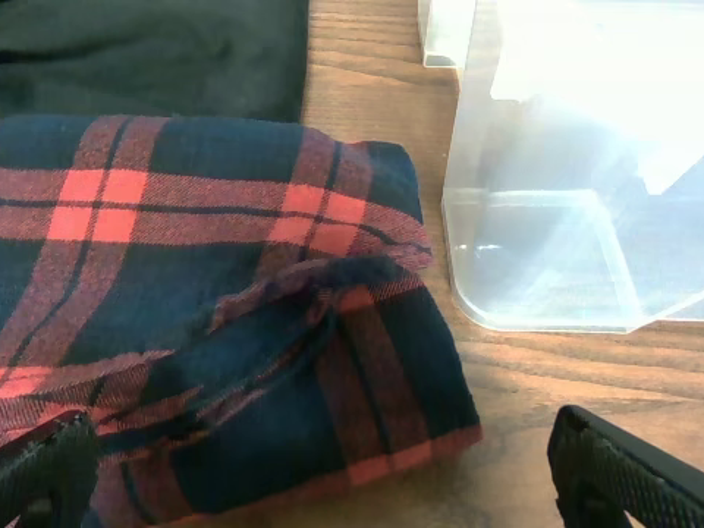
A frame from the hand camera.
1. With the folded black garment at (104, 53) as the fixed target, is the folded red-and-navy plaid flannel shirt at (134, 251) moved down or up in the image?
Up
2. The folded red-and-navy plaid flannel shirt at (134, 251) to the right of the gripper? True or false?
False
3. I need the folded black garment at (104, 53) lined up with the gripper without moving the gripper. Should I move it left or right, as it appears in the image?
Right
